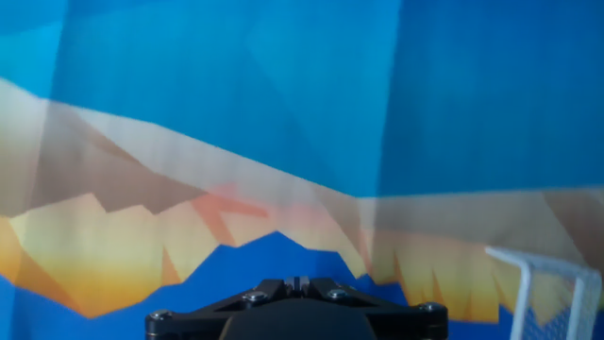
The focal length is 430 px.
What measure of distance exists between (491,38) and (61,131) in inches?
11.79

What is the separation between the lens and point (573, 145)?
0.287m

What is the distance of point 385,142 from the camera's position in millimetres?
288

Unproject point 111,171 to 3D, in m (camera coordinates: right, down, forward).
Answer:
(-0.131, 0.004, 0.290)

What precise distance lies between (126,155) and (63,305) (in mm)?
108

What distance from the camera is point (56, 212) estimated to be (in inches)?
11.37

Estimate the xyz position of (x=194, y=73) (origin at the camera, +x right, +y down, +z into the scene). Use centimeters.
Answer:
(-7.6, -6.4, 29.4)

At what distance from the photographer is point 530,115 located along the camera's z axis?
289 millimetres

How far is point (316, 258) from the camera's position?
0.284m

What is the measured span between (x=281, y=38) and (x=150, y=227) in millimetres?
156

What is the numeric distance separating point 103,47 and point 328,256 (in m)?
0.210

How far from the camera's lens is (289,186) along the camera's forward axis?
288 millimetres

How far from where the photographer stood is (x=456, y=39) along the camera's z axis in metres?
0.293

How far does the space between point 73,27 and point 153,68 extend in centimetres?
6.3

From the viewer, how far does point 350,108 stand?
29.1 centimetres

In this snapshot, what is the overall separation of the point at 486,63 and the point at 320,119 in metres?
0.119

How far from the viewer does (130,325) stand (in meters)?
0.284

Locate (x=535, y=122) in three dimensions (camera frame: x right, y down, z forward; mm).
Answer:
(155, -29, 288)
